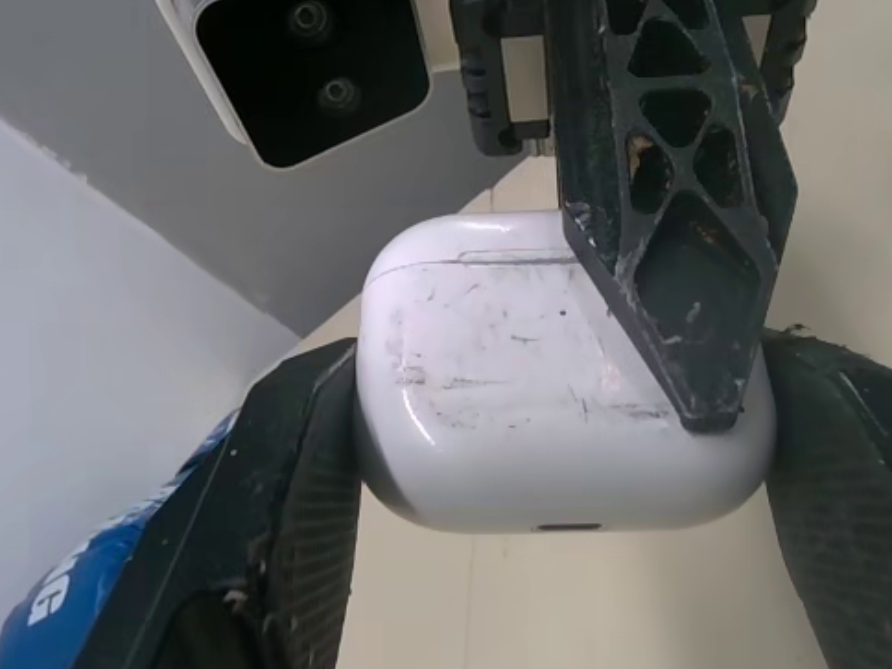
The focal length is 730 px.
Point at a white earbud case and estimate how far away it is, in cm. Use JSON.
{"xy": [539, 389], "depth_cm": 8.3}
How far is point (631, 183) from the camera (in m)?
0.085
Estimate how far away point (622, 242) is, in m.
0.082
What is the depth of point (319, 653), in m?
0.071
